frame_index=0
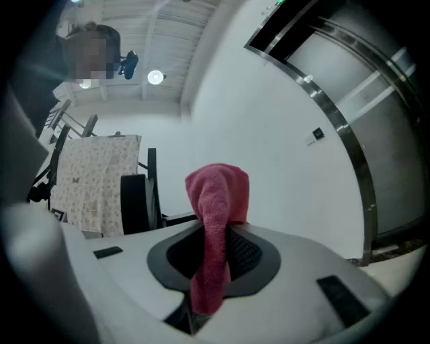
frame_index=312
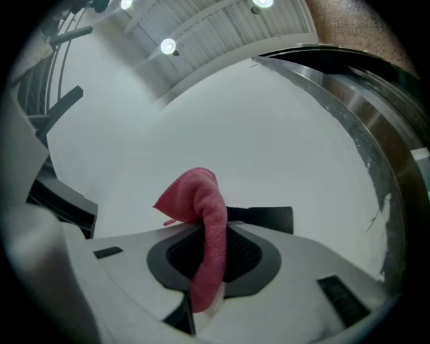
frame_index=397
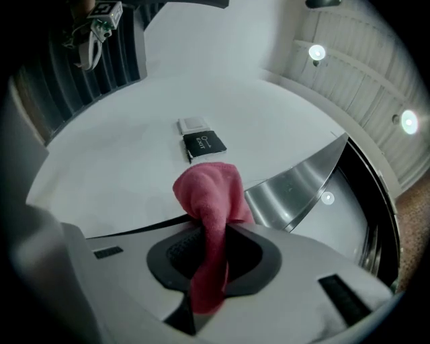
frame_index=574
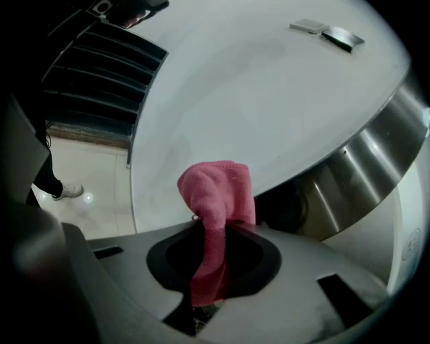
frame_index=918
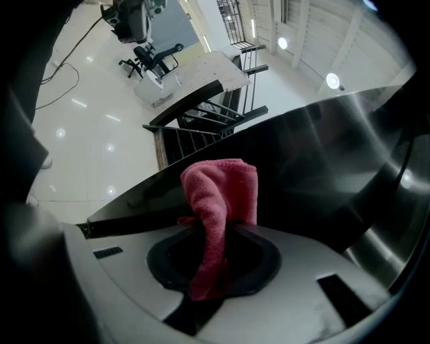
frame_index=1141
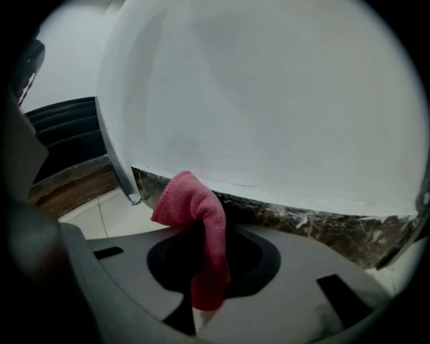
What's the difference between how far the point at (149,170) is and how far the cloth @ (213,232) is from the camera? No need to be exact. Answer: 98 mm.
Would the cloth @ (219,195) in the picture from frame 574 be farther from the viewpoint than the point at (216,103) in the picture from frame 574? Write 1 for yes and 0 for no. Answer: 0
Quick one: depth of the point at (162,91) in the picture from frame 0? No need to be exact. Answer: 3001 mm.
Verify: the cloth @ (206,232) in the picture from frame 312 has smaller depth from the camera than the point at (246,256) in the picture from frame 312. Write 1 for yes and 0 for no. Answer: 0
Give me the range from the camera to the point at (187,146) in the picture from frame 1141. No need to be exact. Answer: 136 mm.
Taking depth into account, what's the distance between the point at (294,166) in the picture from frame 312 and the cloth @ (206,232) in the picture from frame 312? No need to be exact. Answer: 121 mm.
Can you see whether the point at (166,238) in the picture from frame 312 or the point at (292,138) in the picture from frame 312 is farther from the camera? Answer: The point at (292,138) in the picture from frame 312.
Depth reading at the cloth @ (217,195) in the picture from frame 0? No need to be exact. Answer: 95 mm.
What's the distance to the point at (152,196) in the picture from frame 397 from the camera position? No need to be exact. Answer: 154 mm.
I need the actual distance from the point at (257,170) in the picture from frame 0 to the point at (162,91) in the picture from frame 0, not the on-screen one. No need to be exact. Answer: 4252 mm.
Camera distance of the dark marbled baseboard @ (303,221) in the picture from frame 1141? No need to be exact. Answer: 71 mm.
